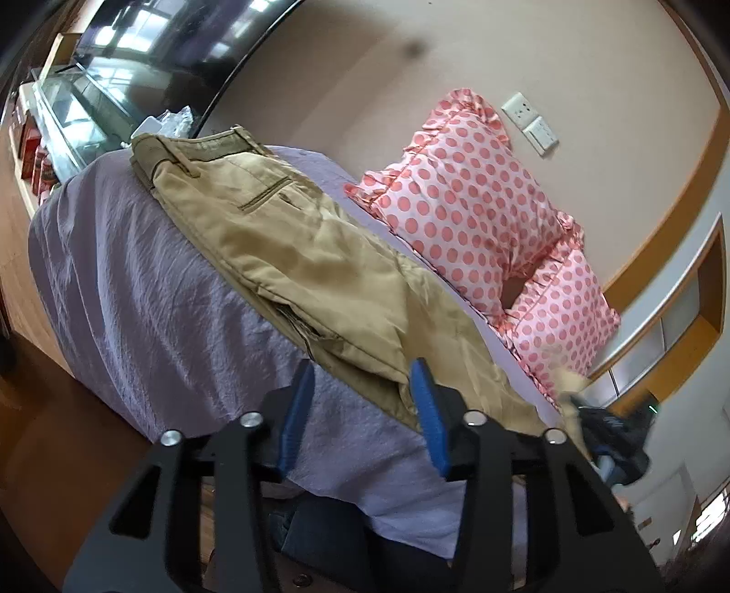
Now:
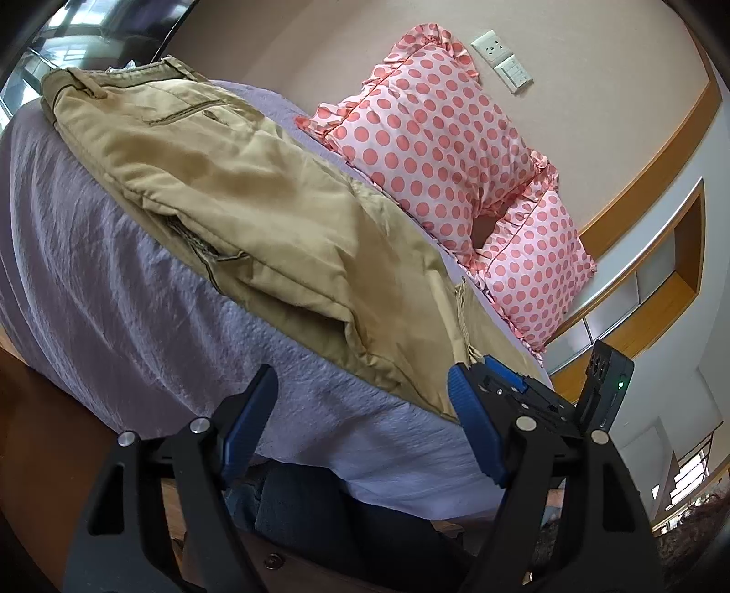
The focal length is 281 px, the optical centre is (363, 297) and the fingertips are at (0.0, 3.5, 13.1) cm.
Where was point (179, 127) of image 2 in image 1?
[265, 213]
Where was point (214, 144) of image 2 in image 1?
[295, 231]
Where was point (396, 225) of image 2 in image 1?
[434, 295]
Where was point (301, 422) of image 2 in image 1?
[350, 457]
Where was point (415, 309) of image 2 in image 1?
[448, 369]
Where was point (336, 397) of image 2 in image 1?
[384, 438]
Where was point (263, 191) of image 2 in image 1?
[336, 277]
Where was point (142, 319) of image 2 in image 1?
[235, 369]
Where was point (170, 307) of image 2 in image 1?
[262, 363]
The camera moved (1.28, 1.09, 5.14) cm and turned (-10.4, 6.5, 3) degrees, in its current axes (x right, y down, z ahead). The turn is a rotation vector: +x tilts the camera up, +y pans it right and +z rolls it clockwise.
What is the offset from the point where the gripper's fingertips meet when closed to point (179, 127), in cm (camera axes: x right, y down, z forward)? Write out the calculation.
In image 1: (265, 213)
Lens distortion: too large to triangulate
Depth ≈ 11.6 cm
Right of the camera ≈ -10.9 cm
Down from the camera ≈ -10.1 cm
Offset = (right, down, depth) − fingertips = (-10.9, -10.1, 11.6) − (0.0, 3.5, 13.1) = (-10.9, -13.6, -1.5) cm
Would closing now pinch that exact spot? no
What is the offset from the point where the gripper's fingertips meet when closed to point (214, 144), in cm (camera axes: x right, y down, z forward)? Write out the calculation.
In image 1: (295, 231)
Lens distortion: too large to triangulate
Depth ≈ 13.1 cm
Right of the camera ≈ -8.8 cm
Down from the camera ≈ -9.1 cm
Offset = (right, down, depth) − fingertips = (-8.8, -9.1, 13.1) − (0.0, 3.5, 13.1) = (-8.8, -12.6, 0.0) cm
Would closing now pinch that exact spot? no
